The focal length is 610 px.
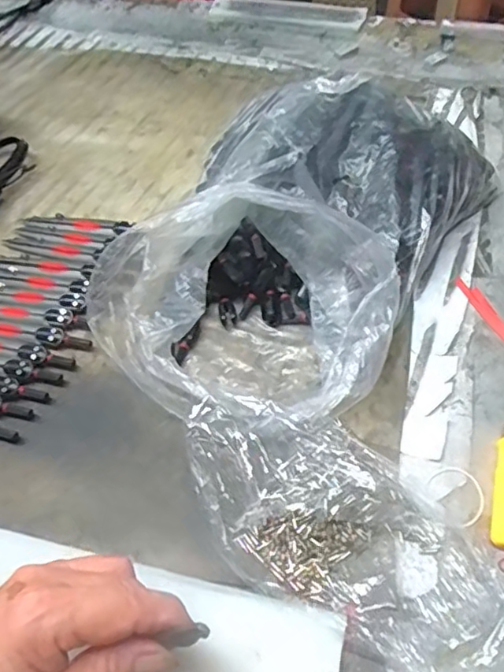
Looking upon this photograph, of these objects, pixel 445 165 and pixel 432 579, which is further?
pixel 445 165

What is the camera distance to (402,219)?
45.0 cm

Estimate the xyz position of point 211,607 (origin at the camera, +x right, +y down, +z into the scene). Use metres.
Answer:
(-0.021, 0.144, 0.329)

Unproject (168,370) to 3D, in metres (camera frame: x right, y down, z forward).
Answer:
(-0.056, 0.023, 0.416)

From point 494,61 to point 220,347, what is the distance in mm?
498

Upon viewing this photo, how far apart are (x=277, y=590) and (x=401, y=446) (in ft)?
0.400

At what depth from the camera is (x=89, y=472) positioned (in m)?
0.403

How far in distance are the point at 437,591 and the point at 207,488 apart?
142 mm

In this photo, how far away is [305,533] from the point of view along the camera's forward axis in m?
0.356

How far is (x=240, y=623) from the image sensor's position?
326 millimetres

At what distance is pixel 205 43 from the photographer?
734mm

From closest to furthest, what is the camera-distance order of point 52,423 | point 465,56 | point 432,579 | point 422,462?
point 432,579 < point 422,462 < point 52,423 < point 465,56

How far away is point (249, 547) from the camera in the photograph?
0.358 meters

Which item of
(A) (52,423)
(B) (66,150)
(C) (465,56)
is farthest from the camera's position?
(C) (465,56)

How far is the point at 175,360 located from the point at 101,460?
84mm

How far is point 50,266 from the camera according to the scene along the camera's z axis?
51.5 cm

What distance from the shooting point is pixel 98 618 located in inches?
9.68

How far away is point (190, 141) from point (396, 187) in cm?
25.9

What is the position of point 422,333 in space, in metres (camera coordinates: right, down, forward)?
(0.129, -0.002, 0.455)

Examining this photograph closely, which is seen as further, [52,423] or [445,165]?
[445,165]

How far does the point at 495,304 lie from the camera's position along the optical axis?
46.9 centimetres

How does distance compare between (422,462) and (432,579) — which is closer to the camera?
(432,579)

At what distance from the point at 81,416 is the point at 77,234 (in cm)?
18.3
